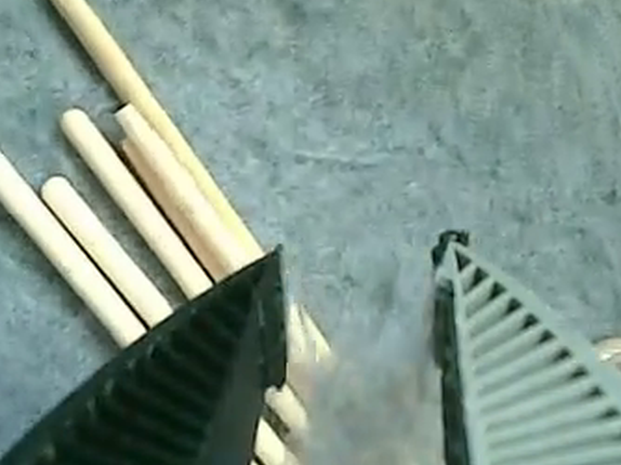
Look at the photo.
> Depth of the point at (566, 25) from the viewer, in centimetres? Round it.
about 22 centimetres
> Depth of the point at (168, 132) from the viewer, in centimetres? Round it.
about 17 centimetres
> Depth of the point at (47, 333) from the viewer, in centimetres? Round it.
about 17 centimetres
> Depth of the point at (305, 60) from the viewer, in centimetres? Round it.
about 19 centimetres
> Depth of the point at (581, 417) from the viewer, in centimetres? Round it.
about 9 centimetres
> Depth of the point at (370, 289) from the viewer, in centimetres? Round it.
about 20 centimetres
